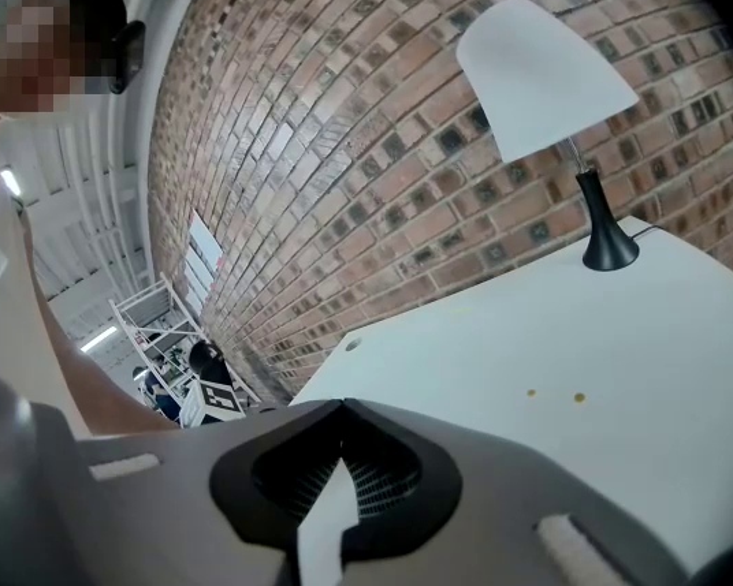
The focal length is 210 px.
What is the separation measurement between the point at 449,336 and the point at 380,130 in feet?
1.424

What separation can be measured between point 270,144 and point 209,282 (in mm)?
994

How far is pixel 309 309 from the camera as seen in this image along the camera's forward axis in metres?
0.753

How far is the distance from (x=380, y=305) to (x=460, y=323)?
26.8cm

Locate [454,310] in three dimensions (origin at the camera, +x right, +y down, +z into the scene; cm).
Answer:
(18.1, 3.6, 41.2)

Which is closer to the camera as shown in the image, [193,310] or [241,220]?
[241,220]

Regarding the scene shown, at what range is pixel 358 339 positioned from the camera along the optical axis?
59.3cm

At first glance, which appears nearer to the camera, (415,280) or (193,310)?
(415,280)

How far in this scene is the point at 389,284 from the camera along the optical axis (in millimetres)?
556

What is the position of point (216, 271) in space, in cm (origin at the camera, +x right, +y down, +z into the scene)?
(-82.4, -12.8, 96.4)

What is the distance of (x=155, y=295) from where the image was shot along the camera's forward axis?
1479 millimetres

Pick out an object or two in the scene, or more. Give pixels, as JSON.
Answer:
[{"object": "white-shaded lamp", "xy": [546, 90]}]

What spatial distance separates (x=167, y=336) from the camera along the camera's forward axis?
145.0 cm

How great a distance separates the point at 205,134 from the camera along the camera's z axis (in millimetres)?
548

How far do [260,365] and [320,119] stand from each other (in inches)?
58.48

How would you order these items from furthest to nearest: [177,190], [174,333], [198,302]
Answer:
[174,333]
[198,302]
[177,190]

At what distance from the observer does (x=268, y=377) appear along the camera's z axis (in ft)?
4.513

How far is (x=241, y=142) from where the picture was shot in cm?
51.5
